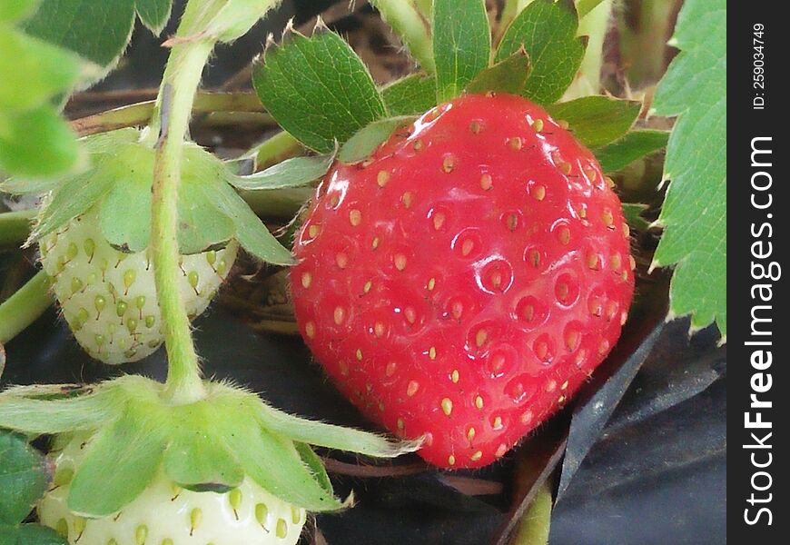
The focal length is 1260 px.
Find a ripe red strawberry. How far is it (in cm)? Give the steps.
Pixel: (466, 277)
Opposite edges: (398, 432), (539, 108)
Size in pixels = sqrt((539 - 398)^2 + (432 - 108)^2) = 353 px
Actual size: about 3.6 cm
Distance = focal length * actual size / size in pixels = 1260 * 3.6 / 353 = 12.8 cm
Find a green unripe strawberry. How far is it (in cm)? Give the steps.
Pixel: (121, 290)
Opposite edges: (44, 270), (210, 301)
Size in pixels = sqrt((210 - 44)^2 + (301 - 270)^2) = 169 px
Actual size: about 1.8 cm
Distance = focal length * actual size / size in pixels = 1260 * 1.8 / 169 = 13.4 cm
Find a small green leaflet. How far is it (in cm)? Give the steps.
Pixel: (317, 88)
Opposite edges: (266, 49), (365, 125)
Size in pixels = sqrt((365 - 266)^2 + (125 - 49)^2) = 125 px
Actual size: about 1.3 cm
Distance = focal length * actual size / size in pixels = 1260 * 1.3 / 125 = 13.1 cm
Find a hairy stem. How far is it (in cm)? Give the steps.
Pixel: (167, 214)
Opposite edges: (175, 402), (183, 21)
Size in pixels = sqrt((183 - 175)^2 + (402 - 21)^2) = 381 px
Actual size: about 3.4 cm
Distance = focal length * actual size / size in pixels = 1260 * 3.4 / 381 = 11.2 cm
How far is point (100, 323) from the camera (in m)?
0.13
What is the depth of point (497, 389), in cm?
12.8
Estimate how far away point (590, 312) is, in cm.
13.0
